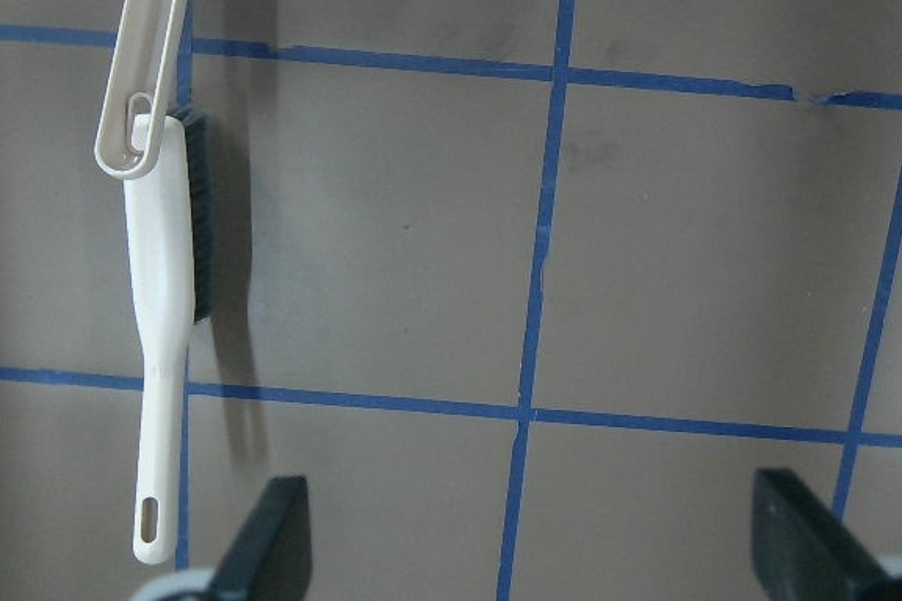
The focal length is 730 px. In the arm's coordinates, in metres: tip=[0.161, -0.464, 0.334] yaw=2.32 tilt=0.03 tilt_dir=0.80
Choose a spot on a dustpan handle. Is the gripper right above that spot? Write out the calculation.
Dustpan handle: pixel (141, 80)
Spot straight below the gripper: (493, 244)
Offset right in the image ~ -0.195 m
Offset up in the image ~ 0.110 m
Image right, in the arm's axes = (cos(yaw), sin(yaw)) = (cos(2.32), sin(2.32)) = (-0.681, 0.732)
Image up, in the arm's axes = (-sin(yaw), cos(yaw)) = (-0.732, -0.681)
Move = offset right * image right + offset up * image up = -0.195 * (-0.681, 0.732) + 0.110 * (-0.732, -0.681) = (0.052, -0.218) m
Target = tip + move = (0.161, -0.464) + (0.052, -0.218) = (0.213, -0.682) m
Length of the move = sqrt(0.052**2 + (-0.218)**2) = 0.224 m
Lined up (within 0.02 m)? 0.224 >= 0.02, so no
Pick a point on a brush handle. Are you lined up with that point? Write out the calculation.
Brush handle: pixel (158, 202)
Spot straight below the gripper: (493, 244)
Offset right in the image ~ -0.202 m
Offset up in the image ~ 0.039 m
Image right, in the arm's axes = (cos(yaw), sin(yaw)) = (cos(2.32), sin(2.32)) = (-0.681, 0.732)
Image up, in the arm's axes = (-sin(yaw), cos(yaw)) = (-0.732, -0.681)
Move = offset right * image right + offset up * image up = -0.202 * (-0.681, 0.732) + 0.039 * (-0.732, -0.681) = (0.109, -0.174) m
Target = tip + move = (0.161, -0.464) + (0.109, -0.174) = (0.270, -0.638) m
Length of the move = sqrt(0.109**2 + (-0.174)**2) = 0.205 m
Lined up (within 0.02 m)? 0.205 >= 0.02, so no
